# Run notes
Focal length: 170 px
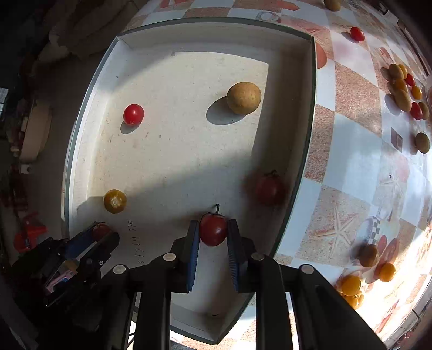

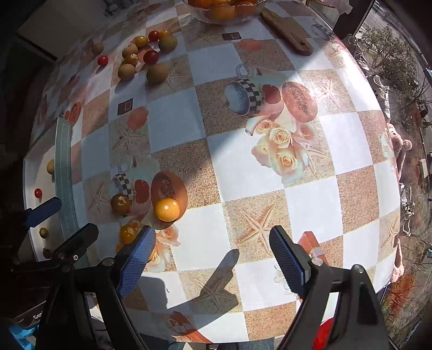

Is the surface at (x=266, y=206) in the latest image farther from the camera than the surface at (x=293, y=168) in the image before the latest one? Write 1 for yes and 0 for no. 1
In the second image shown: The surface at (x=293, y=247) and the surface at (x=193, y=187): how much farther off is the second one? approximately 8.2 cm
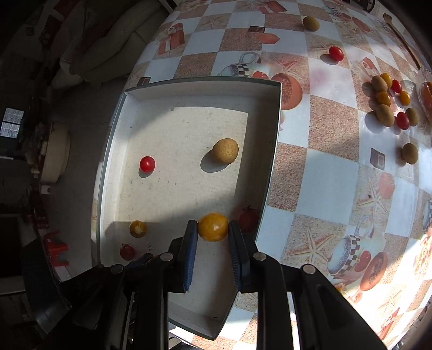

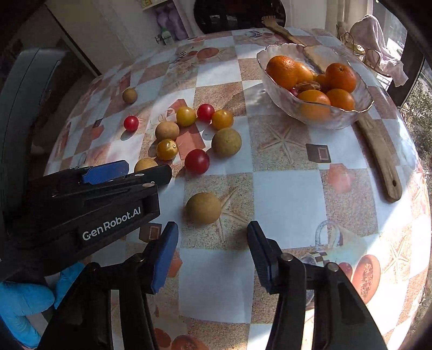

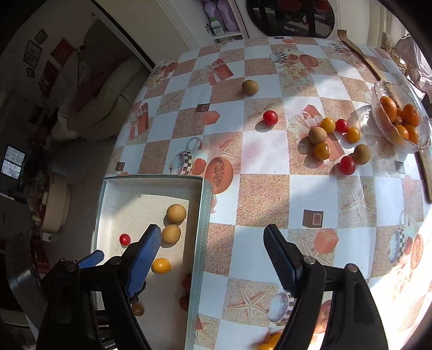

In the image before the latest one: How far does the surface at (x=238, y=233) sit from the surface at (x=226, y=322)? approximately 8.0 cm
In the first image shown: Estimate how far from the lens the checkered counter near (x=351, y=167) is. approximately 10.5 cm
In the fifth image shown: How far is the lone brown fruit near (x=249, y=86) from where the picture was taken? approximately 22.7 cm
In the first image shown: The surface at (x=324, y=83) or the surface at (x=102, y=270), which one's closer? the surface at (x=324, y=83)
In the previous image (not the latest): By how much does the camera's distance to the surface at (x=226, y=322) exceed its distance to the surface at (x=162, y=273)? approximately 2.7 cm
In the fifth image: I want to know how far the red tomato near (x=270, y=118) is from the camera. approximately 20.3 cm
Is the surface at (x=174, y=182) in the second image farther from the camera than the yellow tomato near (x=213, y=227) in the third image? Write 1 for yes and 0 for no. 1
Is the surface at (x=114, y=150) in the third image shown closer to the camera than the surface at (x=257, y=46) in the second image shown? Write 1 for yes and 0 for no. 0
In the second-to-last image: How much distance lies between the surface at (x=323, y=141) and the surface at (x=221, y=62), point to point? approximately 19.5 cm
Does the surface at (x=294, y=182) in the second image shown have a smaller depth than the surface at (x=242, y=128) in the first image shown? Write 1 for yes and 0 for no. 0
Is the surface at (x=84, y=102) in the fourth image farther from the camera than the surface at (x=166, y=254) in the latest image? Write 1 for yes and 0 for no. 1
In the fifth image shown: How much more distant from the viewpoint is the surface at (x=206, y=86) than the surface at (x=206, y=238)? approximately 9.3 cm
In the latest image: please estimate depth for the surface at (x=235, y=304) approximately 16.4 cm
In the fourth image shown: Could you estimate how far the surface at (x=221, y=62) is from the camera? approximately 21.2 cm
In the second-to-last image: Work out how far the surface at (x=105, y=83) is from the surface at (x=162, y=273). approximately 47.6 cm
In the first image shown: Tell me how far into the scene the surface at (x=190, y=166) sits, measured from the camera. approximately 13.2 cm
